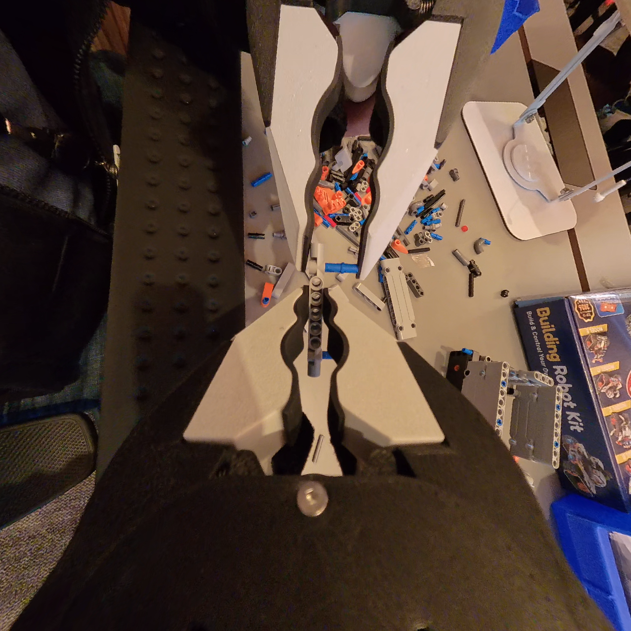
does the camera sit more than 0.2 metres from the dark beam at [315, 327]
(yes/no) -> No.
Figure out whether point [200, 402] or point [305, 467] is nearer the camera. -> point [200, 402]
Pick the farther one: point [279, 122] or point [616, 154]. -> point [616, 154]
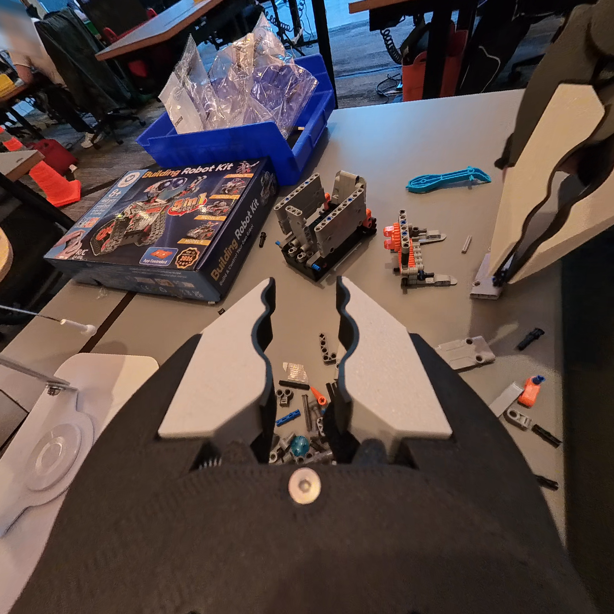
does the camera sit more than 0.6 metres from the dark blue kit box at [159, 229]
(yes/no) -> No.
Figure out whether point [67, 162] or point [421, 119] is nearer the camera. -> point [421, 119]
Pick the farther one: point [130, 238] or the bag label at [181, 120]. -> bag label at [181, 120]
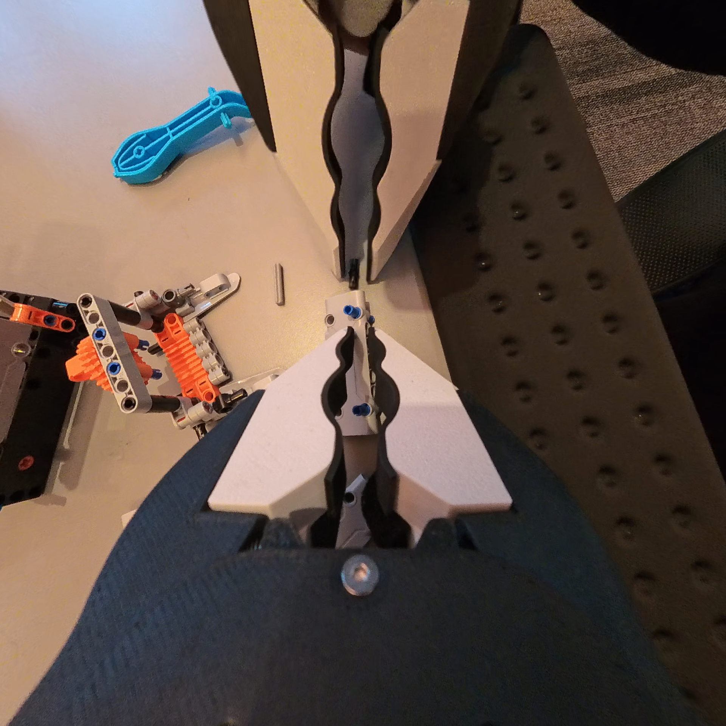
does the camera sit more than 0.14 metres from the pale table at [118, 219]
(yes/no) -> Yes.
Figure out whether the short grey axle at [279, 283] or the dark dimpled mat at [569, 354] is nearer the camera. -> dark dimpled mat
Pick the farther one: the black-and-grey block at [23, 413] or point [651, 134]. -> point [651, 134]
